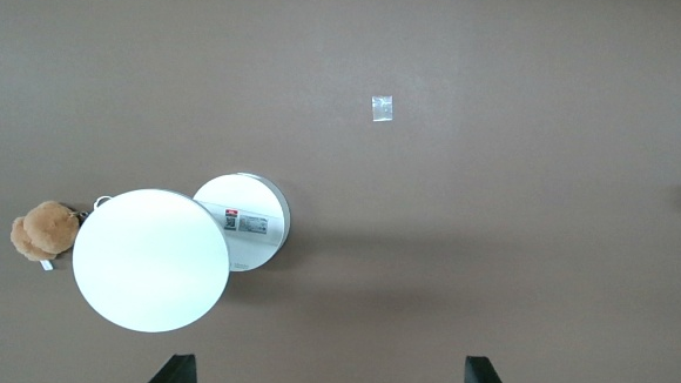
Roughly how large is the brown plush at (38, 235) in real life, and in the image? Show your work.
Actual span ≈ 7.9 cm
Edges: (18, 249), (76, 212)
Span in pixels = √((76 − 18)² + (249 − 212)²) = 69 px
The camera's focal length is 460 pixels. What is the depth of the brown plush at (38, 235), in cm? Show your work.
Distance = focal length × actual span ÷ span in pixels = 460 × 7.9 ÷ 69 = 52.7 cm
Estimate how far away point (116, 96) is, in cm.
56.4
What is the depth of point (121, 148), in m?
0.571
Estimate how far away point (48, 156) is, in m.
0.575
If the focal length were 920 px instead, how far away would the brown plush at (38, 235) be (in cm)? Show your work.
Distance = focal length × actual span ÷ span in pixels = 920 × 7.9 ÷ 69 = 105.3 cm
